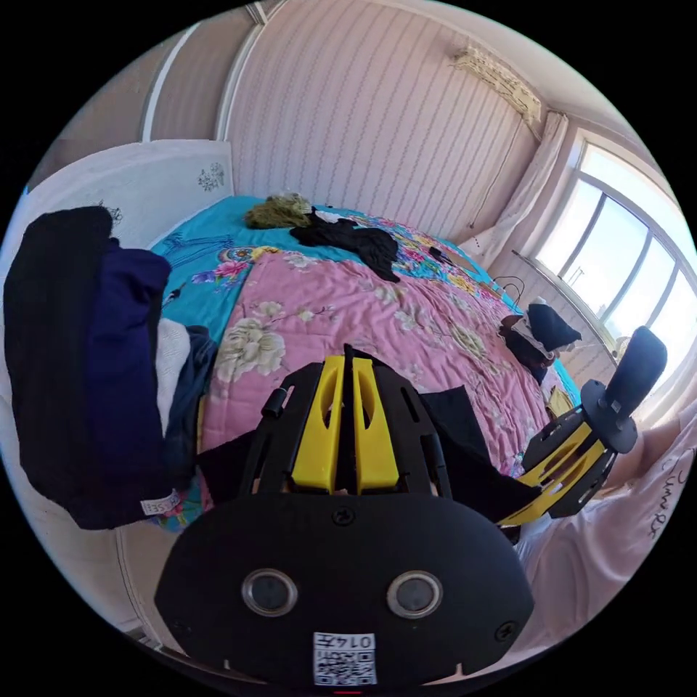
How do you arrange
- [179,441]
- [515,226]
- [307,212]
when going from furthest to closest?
[515,226] → [307,212] → [179,441]

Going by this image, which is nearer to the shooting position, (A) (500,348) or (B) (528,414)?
(B) (528,414)

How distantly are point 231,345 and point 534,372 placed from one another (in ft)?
4.070

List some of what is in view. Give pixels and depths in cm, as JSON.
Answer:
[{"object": "pink quilt", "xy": [363, 305], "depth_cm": 70.3}]

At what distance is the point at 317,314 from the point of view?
0.610m

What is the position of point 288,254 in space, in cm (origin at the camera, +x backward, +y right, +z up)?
(-81.5, -28.2, 44.8)

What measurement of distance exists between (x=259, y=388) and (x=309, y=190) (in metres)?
1.983

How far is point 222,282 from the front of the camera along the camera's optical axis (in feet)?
2.006

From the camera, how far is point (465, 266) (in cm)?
159.6

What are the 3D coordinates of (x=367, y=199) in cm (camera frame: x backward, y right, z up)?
(-167.8, 15.2, 154.9)

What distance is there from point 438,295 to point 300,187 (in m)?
1.660

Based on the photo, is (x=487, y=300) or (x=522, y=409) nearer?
(x=522, y=409)

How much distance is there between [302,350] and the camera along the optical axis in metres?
0.509

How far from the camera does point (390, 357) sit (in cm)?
57.3

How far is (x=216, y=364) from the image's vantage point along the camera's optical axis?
412 mm

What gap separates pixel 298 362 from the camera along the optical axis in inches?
18.79

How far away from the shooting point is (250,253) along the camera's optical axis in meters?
0.778

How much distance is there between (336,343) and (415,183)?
6.798 ft
